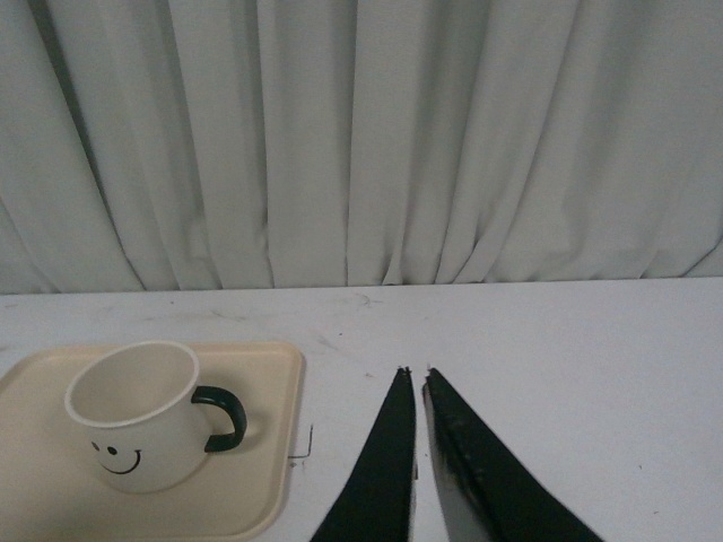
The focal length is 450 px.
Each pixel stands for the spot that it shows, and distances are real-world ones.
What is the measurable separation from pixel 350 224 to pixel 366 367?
176 mm

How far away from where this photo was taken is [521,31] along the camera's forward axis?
1.383 feet

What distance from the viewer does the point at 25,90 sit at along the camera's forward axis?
1.478ft

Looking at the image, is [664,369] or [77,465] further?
[664,369]

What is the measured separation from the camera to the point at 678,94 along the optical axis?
46.9cm

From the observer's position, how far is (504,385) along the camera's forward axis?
1.525 feet

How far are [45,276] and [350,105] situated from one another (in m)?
0.468

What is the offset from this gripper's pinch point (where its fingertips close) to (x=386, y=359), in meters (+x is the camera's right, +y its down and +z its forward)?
(0.020, 0.070, 0.400)

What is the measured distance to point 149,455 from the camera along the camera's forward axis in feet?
1.067

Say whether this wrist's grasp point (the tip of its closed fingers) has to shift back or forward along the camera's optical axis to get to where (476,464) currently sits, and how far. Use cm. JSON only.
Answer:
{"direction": "back", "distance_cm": 3.1}

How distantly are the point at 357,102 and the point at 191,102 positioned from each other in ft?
0.551

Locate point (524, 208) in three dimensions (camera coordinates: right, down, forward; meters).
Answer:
(0.200, -0.084, 0.552)

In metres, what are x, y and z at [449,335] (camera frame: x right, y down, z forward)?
(0.104, 0.071, 0.536)

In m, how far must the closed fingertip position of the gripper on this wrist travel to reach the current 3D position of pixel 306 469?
0.316

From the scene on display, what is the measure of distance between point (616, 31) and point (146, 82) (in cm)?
47.1

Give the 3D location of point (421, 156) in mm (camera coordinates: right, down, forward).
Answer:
(69, -138, 516)

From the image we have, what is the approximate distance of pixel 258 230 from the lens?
55.9cm

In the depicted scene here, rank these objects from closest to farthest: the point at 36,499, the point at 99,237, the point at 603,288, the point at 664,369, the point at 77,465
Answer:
the point at 36,499 → the point at 77,465 → the point at 664,369 → the point at 99,237 → the point at 603,288

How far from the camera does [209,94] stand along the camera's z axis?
1.472 feet

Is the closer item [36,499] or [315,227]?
[36,499]

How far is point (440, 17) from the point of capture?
1.440 feet

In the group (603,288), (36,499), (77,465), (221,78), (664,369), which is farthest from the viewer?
(603,288)

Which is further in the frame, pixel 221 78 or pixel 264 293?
pixel 264 293

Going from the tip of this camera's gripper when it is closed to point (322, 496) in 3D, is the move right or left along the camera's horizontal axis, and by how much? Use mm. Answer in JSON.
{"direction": "left", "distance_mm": 39}

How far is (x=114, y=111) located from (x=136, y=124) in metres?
0.037

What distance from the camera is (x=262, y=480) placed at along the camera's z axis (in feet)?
1.201

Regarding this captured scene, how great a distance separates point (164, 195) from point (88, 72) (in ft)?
0.462
